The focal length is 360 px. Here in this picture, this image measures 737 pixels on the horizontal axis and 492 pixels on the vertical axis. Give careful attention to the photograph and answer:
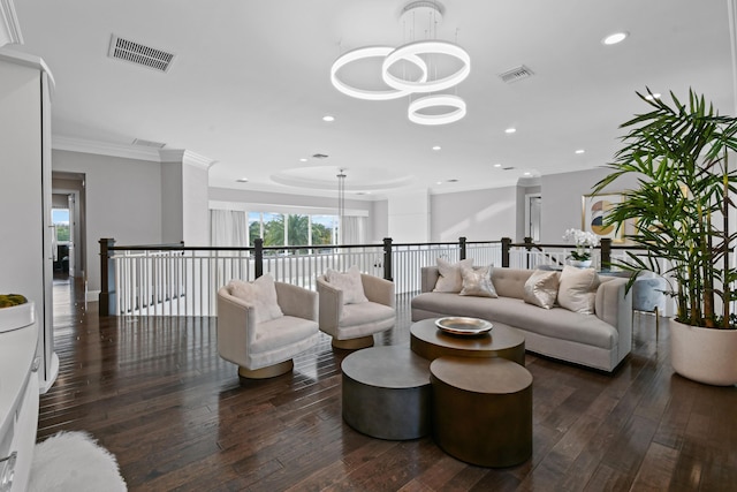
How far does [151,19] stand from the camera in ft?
8.55

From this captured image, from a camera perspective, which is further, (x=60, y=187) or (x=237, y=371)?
(x=60, y=187)

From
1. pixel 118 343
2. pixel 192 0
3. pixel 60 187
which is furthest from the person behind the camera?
pixel 60 187

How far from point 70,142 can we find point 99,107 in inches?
77.2

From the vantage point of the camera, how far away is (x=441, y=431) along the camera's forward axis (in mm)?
1975

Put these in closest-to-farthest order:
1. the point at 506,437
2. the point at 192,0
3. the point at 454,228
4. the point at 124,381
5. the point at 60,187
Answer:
the point at 506,437, the point at 192,0, the point at 124,381, the point at 60,187, the point at 454,228

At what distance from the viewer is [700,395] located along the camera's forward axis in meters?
2.61

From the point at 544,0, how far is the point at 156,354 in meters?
4.25

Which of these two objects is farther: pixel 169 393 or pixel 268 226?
pixel 268 226

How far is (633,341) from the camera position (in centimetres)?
384

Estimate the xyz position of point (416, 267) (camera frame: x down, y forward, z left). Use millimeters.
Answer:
(387, 6438, -845)

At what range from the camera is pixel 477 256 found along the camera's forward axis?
7.42 meters

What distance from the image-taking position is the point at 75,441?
2.02 metres

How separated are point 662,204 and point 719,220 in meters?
4.58

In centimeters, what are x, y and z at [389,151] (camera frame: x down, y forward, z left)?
(-173, 668, -39)

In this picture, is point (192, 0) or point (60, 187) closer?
point (192, 0)

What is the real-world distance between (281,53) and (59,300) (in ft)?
19.6

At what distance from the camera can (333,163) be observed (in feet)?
25.2

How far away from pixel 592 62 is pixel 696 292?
7.08ft

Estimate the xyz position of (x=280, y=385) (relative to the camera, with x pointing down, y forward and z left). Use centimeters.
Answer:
(107, 279, 67)

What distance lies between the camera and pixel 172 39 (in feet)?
9.45

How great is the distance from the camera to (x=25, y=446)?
104 cm

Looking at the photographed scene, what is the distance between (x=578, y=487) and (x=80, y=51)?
4.58m
